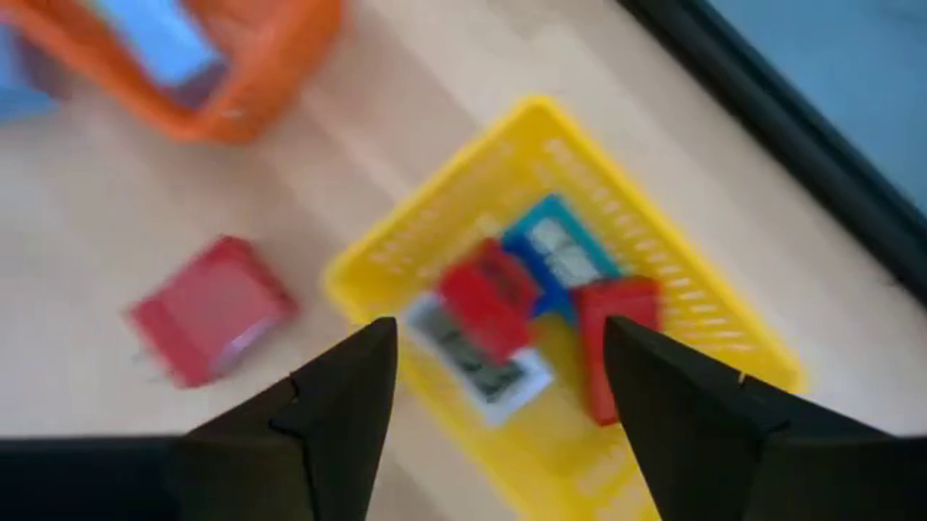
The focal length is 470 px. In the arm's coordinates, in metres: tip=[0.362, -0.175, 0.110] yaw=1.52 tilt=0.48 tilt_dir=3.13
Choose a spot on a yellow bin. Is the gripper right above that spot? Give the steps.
Yellow bin: at (558, 463)
Going straight down, the gripper lands at: (492, 328)
Gap right in the picture ≈ 0.032 m
Gap up in the picture ≈ -0.064 m
Picture right, in the arm's axes = (cos(yaw), sin(yaw)) = (cos(1.52), sin(1.52)) = (0.051, 0.999)
Picture up, in the arm's axes = (-sin(yaw), cos(yaw)) = (-0.999, 0.051)
Move = gap right * picture right + gap up * picture up = 0.032 * (0.051, 0.999) + (-0.064) * (-0.999, 0.051) = (0.066, 0.029) m
Target = tip + move = (0.362, -0.175) + (0.066, 0.029) = (0.428, -0.146) m
Distance to move = sqrt(0.066^2 + 0.029^2) = 0.072 m
Lined up (within 0.02 m)? 0.072 >= 0.02, so no
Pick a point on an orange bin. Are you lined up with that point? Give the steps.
Orange bin: at (275, 35)
Going straight down, the gripper lands at: (492, 328)
Gap right in the picture ≈ -0.086 m
Gap up in the picture ≈ 0.116 m
Picture right, in the arm's axes = (cos(yaw), sin(yaw)) = (cos(1.52), sin(1.52)) = (0.051, 0.999)
Picture up, in the arm's axes = (-sin(yaw), cos(yaw)) = (-0.999, 0.051)
Move = gap right * picture right + gap up * picture up = -0.086 * (0.051, 0.999) + 0.116 * (-0.999, 0.051) = (-0.120, -0.080) m
Target = tip + move = (0.362, -0.175) + (-0.120, -0.080) = (0.242, -0.255) m
Distance to move = sqrt((-0.120)^2 + (-0.080)^2) = 0.144 m
Lined up (within 0.02 m)? 0.144 >= 0.02, so no
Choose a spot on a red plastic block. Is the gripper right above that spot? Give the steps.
Red plastic block: at (220, 303)
Going straight down, the gripper lands at: (492, 328)
Gap right in the picture ≈ -0.119 m
Gap up in the picture ≈ 0.010 m
Picture right, in the arm's axes = (cos(yaw), sin(yaw)) = (cos(1.52), sin(1.52)) = (0.051, 0.999)
Picture up, in the arm's axes = (-sin(yaw), cos(yaw)) = (-0.999, 0.051)
Move = gap right * picture right + gap up * picture up = -0.119 * (0.051, 0.999) + 0.010 * (-0.999, 0.051) = (-0.016, -0.118) m
Target = tip + move = (0.362, -0.175) + (-0.016, -0.118) = (0.346, -0.293) m
Distance to move = sqrt((-0.016)^2 + (-0.118)^2) = 0.119 m
Lined up (within 0.02 m)? 0.119 >= 0.02, so no
